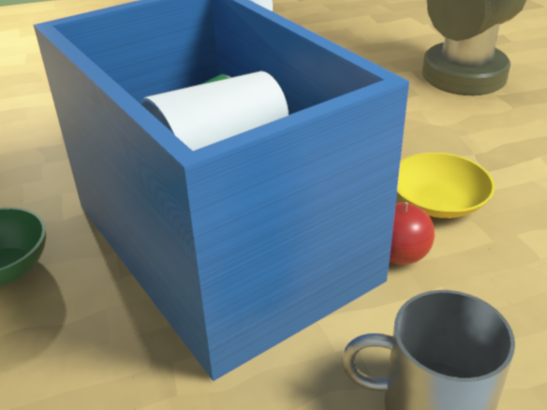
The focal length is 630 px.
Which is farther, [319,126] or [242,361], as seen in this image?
[242,361]

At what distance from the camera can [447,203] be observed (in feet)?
2.35

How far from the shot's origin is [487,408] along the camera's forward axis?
0.45m

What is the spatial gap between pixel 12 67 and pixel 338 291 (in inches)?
28.82

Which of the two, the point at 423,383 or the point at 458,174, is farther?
the point at 458,174

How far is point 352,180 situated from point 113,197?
0.742ft

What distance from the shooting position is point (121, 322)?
59.4 cm

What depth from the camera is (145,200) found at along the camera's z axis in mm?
505

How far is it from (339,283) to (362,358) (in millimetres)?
69

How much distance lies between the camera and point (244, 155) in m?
0.43

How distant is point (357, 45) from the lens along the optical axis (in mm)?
1080

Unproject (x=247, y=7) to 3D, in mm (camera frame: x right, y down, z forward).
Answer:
(-26, -197, 626)

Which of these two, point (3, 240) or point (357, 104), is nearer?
point (357, 104)

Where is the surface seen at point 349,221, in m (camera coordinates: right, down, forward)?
(0.066, 0.014, 0.538)

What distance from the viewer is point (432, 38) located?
3.594 ft

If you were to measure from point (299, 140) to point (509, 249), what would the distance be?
1.056 feet

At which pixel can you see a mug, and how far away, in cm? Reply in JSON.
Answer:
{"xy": [448, 349], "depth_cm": 52.7}

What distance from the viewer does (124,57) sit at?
2.155 feet
